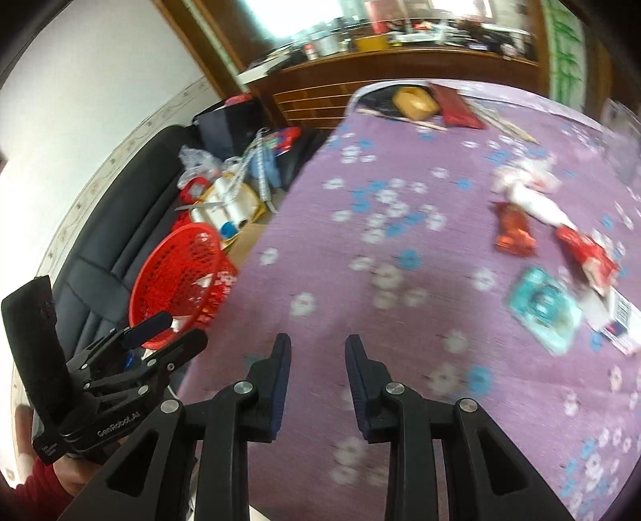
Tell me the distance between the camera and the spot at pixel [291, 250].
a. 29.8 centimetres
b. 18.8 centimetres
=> a. 29.8 centimetres
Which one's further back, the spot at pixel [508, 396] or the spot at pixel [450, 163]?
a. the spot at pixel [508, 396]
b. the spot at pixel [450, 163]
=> b. the spot at pixel [450, 163]
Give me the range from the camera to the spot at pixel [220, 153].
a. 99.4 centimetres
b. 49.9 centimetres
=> a. 99.4 centimetres
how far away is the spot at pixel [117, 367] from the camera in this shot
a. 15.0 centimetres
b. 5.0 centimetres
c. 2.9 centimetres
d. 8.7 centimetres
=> a. 15.0 centimetres
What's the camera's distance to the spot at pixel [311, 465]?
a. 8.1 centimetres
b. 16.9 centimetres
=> b. 16.9 centimetres
